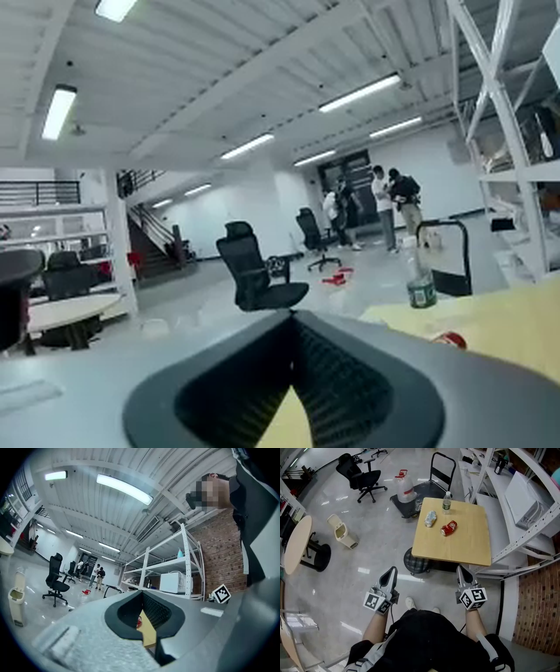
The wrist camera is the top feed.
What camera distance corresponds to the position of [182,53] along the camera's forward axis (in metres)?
2.206

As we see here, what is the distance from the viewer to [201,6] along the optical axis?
5.404 feet

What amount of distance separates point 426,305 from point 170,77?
3.147 m

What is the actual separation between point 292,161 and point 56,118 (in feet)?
14.215

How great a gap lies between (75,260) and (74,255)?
2.16 inches

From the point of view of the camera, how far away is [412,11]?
1998 mm

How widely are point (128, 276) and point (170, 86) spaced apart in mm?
3239

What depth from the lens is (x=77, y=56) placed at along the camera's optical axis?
179.4 centimetres

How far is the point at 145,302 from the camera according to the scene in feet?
15.426

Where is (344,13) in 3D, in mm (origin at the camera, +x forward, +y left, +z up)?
(1862, -569, 1891)

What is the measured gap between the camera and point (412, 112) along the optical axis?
480.4 centimetres

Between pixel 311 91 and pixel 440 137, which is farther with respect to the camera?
pixel 440 137

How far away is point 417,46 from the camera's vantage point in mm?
2691

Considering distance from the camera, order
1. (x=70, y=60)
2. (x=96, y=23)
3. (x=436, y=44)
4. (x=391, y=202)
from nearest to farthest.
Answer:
(x=96, y=23), (x=70, y=60), (x=436, y=44), (x=391, y=202)

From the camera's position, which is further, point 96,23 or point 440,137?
point 440,137

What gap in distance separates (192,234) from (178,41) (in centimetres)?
462.6

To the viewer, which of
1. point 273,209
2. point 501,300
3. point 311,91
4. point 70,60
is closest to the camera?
point 501,300

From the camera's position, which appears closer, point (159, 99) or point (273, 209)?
point (159, 99)

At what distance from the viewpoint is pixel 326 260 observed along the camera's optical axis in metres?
4.906

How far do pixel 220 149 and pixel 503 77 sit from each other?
17.304 ft

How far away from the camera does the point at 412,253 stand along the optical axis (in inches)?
22.56

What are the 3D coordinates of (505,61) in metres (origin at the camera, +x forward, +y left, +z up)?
(0.609, -0.775, 0.532)

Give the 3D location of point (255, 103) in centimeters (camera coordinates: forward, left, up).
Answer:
(373.7, 39.3, 183.1)
